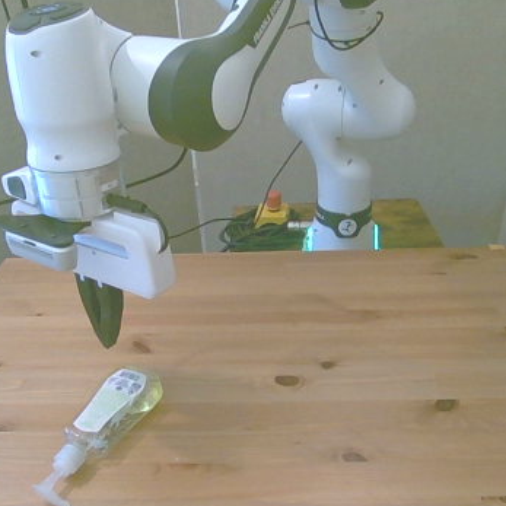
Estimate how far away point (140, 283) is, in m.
0.556
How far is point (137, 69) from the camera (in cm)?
52.0
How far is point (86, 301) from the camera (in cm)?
63.8
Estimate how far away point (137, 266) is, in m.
0.546
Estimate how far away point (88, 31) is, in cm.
48.2
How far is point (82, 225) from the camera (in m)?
0.558
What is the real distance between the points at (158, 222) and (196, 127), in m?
0.092
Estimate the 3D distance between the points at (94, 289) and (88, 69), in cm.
23.0
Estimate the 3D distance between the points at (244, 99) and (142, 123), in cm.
9.9
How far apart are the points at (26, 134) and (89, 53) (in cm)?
9.4
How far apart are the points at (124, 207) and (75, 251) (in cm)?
9.2
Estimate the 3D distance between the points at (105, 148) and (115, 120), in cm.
4.7
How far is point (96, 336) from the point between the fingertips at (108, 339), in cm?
1.6
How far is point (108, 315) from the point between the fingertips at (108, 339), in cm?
4.5
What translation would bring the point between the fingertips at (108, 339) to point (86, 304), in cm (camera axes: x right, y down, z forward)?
-1.7, -4.1, -3.0
